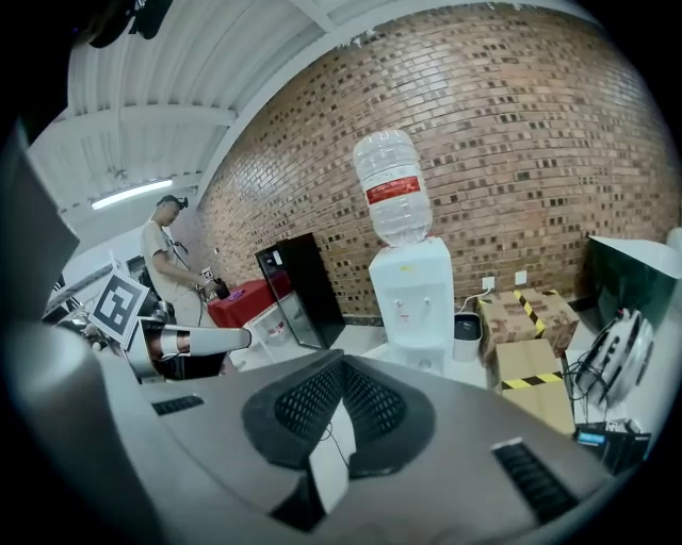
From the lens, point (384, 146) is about 44cm away.
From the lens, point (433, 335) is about 62cm away.
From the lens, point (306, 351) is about 143cm away.
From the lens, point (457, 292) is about 101cm away.
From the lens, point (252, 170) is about 144cm away.
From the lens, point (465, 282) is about 96cm away.
